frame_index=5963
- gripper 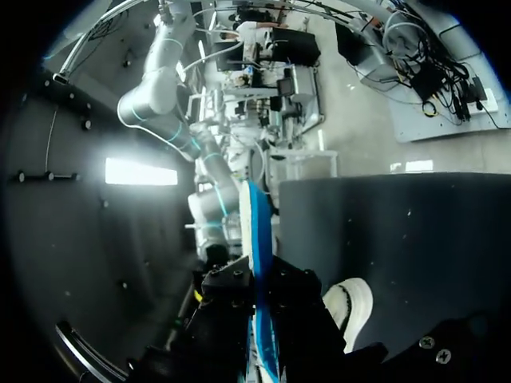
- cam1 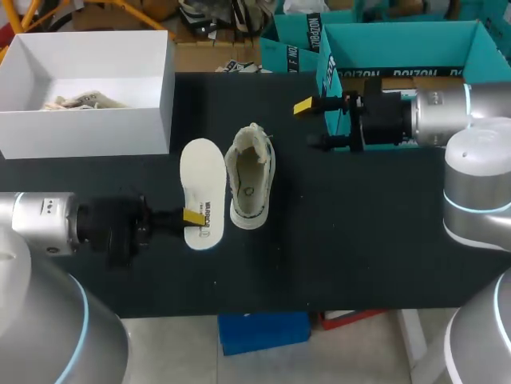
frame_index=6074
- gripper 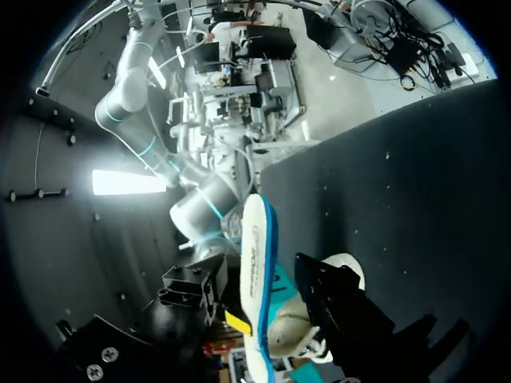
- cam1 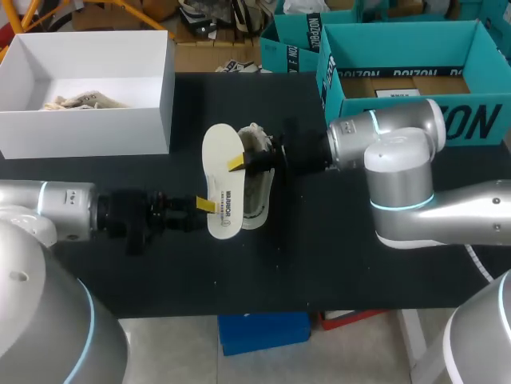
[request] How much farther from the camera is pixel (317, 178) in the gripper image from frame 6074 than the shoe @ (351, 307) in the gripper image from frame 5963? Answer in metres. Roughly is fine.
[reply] 0.1 m.
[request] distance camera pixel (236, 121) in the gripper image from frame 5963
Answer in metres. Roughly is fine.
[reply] 3.4 m.
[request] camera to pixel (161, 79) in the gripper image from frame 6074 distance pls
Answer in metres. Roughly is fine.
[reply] 2.9 m.
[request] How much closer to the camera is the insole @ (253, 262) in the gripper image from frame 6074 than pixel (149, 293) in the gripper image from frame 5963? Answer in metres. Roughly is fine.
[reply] 2.4 m.
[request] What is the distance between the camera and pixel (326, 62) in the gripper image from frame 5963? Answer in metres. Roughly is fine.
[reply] 1.3 m.
